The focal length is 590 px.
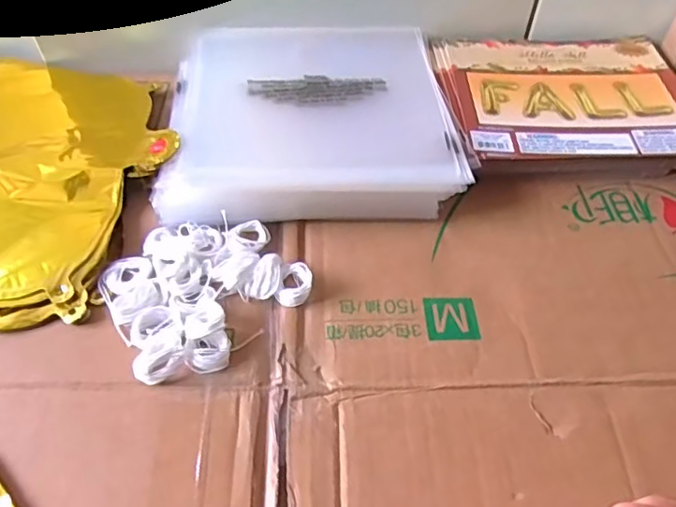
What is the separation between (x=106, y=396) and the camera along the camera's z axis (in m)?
0.348

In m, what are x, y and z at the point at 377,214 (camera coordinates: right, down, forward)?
(0.030, -0.029, 0.440)

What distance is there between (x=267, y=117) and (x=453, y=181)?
16.1 cm

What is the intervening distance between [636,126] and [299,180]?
28.0 cm

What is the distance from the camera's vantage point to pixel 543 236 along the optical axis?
43.5 cm

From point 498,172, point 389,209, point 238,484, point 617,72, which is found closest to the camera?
point 238,484

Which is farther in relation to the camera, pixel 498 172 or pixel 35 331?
pixel 498 172

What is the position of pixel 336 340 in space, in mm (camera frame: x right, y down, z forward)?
(-1, 56, 374)

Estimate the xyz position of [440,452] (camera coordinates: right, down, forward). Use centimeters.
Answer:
(5.7, 11.1, 33.0)

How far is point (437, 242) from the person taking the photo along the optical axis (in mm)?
430

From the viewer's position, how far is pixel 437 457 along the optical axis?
1.076 feet

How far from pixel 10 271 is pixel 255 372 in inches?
7.21

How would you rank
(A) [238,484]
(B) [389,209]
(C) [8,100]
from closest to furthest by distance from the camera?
1. (A) [238,484]
2. (B) [389,209]
3. (C) [8,100]

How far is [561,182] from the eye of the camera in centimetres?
47.3

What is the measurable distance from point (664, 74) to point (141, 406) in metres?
0.514

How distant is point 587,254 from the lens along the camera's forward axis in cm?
42.0

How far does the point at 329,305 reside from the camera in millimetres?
391

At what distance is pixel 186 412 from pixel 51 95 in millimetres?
415

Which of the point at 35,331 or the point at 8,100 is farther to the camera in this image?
the point at 8,100

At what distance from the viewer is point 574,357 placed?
1.198ft

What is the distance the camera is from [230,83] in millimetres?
509

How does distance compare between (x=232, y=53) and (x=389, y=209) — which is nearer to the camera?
(x=389, y=209)

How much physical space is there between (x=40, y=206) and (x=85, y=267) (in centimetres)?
7.4
